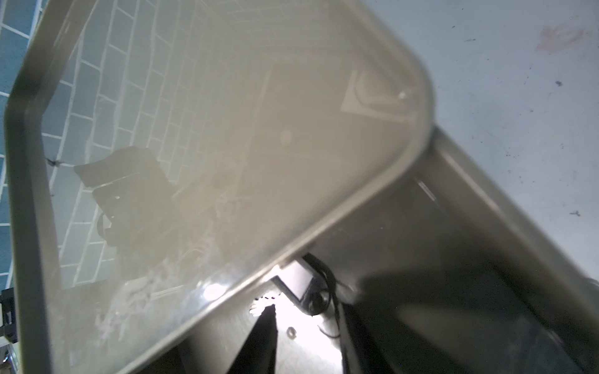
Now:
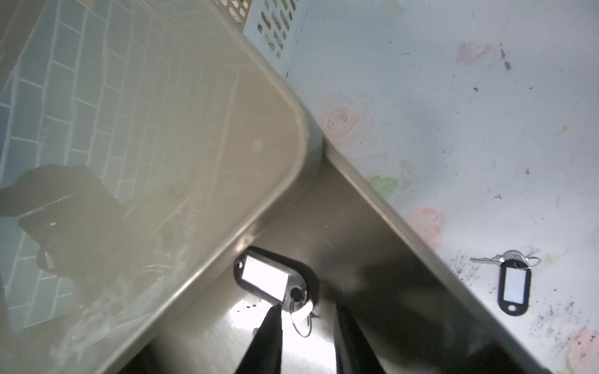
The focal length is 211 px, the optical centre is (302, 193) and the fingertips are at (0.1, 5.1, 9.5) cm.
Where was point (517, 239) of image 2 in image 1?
[597, 267]
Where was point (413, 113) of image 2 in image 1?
[473, 108]
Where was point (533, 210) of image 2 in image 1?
out of view
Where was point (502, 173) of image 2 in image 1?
[583, 185]
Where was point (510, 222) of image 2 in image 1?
[589, 246]
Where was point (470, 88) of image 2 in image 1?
[551, 81]
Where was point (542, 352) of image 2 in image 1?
out of view
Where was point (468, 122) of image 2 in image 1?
[544, 122]
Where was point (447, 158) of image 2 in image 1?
[512, 162]
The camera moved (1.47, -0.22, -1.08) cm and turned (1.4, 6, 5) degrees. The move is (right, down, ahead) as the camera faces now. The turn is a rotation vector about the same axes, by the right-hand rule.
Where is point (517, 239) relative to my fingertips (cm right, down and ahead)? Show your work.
Match in image 1: (597, 267)
Lens distortion: small
Corrected for the turn = (597, 267) rotated by (-1.4, -6, -5) degrees = (546, 241)
Shift in x = 546 - 517 = 29 px
Pixels from centre = 546 - 302 = 244 px
Depth = (focal length * move right - pixels from centre * move ahead) / shift = (211 * 1.47 - 244 * (-1.08)) / 29 = (310.17 - (-263.52)) / 29 = 573.69 / 29 = 19.8 cm
Right of the camera: about 20.3 cm
Down from the camera: about 4.0 cm
Offset = (right, down, depth) - fingertips = (20.3, 4.0, 19.8) - (0.1, 5.1, 9.5) = (20.2, -1.1, 10.3) cm
Is that point where the fingertips would close? no
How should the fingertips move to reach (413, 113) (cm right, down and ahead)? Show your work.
Match in image 1: (473, 108)
Lens distortion: small
Corrected for the turn = (473, 108) rotated by (-1.4, -6, -5) degrees = (431, 107)
Shift in x = 431 - 413 = 18 px
Pixels from centre = 431 - 302 = 129 px
Depth = (focal length * move right - pixels from centre * move ahead) / shift = (211 * 1.47 - 129 * (-1.08)) / 18 = (310.17 - (-139.32)) / 18 = 449.49 / 18 = 25.0 cm
Right of the camera: about 13.2 cm
Down from the camera: about -8.9 cm
Offset = (right, down, depth) - fingertips = (13.2, -8.9, 25.0) - (0.1, 5.1, 9.5) = (13.1, -14.0, 15.5) cm
Is that point where the fingertips would close? no
